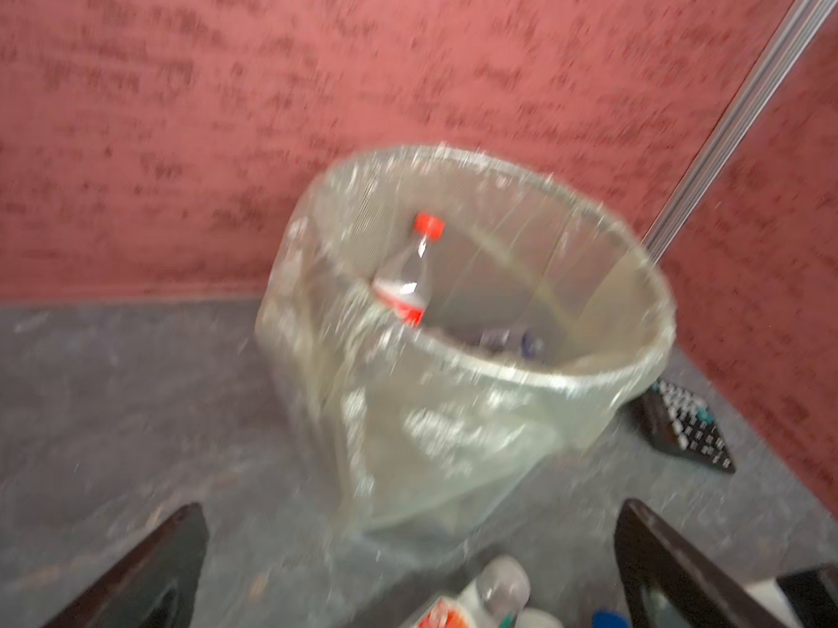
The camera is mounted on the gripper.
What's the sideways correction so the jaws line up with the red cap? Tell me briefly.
Around 2.3 centimeters to the right.

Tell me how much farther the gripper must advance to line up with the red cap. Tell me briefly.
33.5 centimeters along the approach axis.

